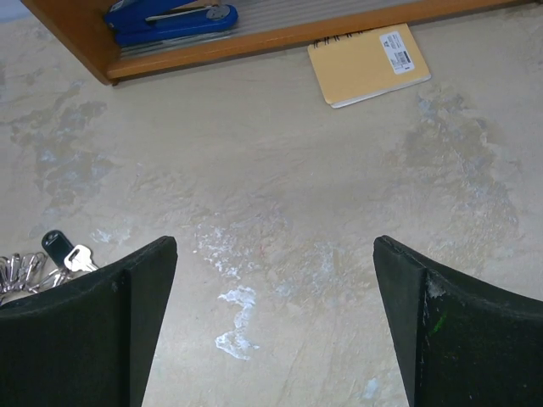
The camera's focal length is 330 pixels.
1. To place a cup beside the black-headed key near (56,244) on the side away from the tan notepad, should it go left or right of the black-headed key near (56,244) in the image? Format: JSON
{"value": "left"}
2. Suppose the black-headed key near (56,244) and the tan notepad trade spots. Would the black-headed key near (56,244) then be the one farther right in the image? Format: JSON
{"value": "yes"}
